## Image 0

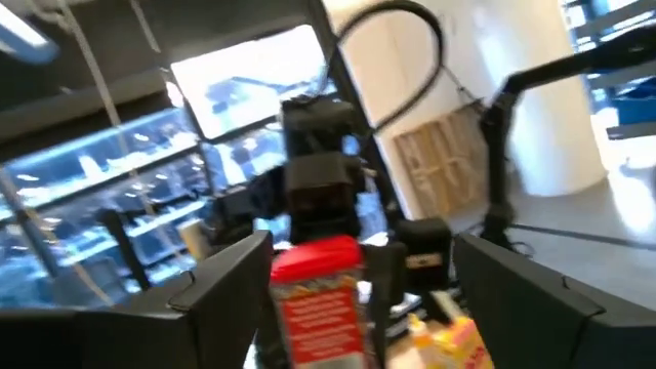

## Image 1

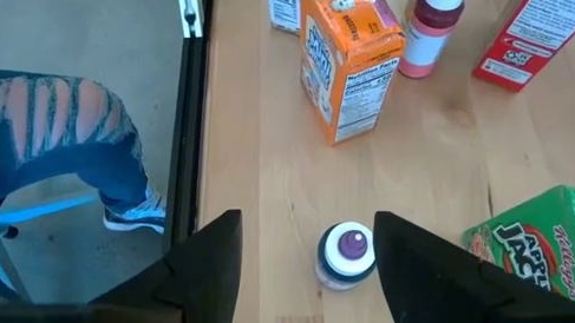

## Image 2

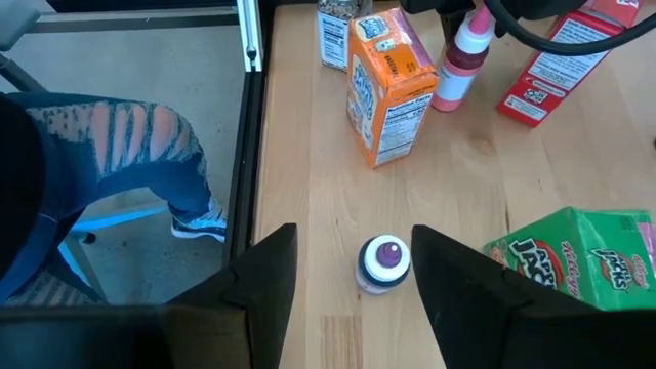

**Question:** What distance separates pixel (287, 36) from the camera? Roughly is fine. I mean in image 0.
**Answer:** 3.3 meters

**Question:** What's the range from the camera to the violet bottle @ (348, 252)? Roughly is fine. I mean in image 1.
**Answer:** 0.2 meters

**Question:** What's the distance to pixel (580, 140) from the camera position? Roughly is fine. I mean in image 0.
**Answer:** 3.0 meters

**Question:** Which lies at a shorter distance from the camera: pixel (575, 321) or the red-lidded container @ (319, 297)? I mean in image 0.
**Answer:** Pixel (575, 321)

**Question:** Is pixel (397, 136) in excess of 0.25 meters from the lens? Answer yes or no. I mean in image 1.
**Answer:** Yes

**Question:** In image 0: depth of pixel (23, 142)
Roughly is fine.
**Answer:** 2.5 meters

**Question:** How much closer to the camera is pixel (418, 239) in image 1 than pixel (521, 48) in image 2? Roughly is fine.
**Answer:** 0.3 meters

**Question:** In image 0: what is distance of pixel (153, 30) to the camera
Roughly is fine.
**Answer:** 2.8 meters

